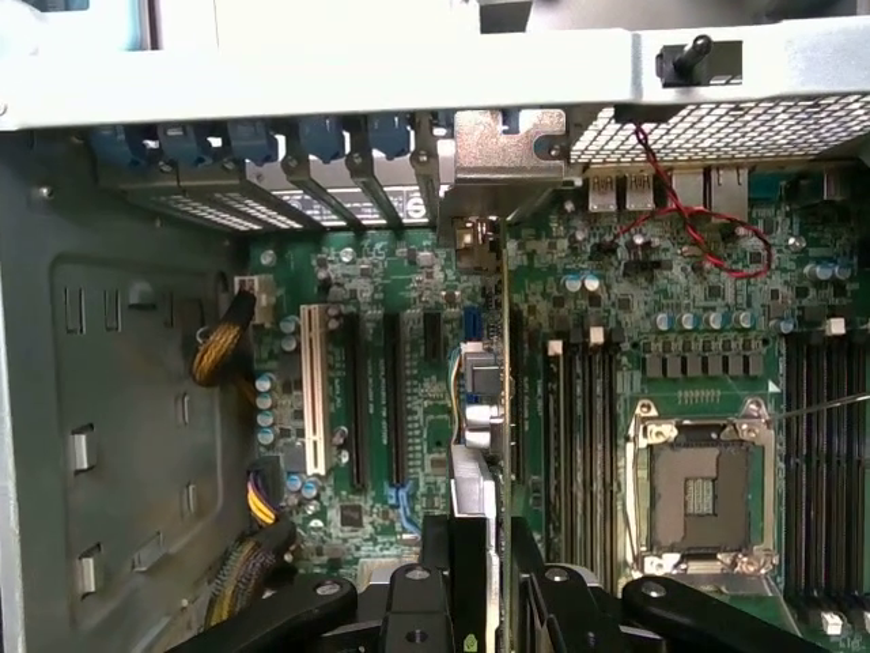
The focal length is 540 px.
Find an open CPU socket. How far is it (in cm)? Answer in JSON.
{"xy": [700, 491], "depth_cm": 27.5}
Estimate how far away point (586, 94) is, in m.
0.12
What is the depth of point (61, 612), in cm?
15.1
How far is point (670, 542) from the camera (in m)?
0.28
